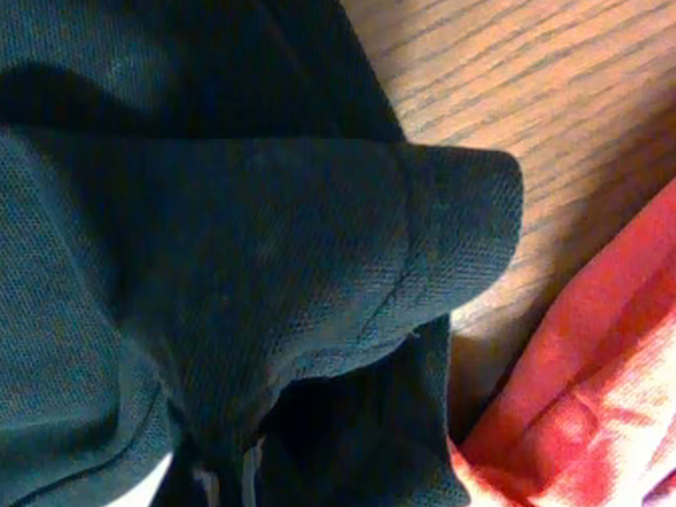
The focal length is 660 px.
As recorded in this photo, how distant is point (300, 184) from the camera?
0.11 meters

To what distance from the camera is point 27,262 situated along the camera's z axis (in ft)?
0.41

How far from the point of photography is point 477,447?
18.3cm

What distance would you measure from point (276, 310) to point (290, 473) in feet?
0.10

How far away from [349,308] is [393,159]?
26 mm

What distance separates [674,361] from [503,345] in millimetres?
42

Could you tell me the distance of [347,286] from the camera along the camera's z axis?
0.348ft

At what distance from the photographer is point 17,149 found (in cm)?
11.4

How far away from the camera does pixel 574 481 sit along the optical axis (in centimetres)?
16.0

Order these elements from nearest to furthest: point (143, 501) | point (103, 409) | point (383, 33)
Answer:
point (383, 33) → point (103, 409) → point (143, 501)

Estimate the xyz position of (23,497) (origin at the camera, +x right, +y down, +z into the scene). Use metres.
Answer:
(-0.084, 0.066, 0.164)

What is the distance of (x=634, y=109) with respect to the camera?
15.4 centimetres

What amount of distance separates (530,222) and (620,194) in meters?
0.02

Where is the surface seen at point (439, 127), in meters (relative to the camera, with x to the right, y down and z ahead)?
(0.021, -0.027, 0.145)

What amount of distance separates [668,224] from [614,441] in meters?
0.05

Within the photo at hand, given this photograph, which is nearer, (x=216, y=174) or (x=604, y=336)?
(x=216, y=174)

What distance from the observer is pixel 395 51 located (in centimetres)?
13.4

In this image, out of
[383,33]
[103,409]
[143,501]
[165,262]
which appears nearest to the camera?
[165,262]

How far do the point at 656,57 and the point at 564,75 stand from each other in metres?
0.02

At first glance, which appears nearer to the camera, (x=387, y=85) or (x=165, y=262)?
(x=165, y=262)

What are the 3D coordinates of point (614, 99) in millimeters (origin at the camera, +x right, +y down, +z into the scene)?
(59, -33, 151)

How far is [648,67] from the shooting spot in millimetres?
150
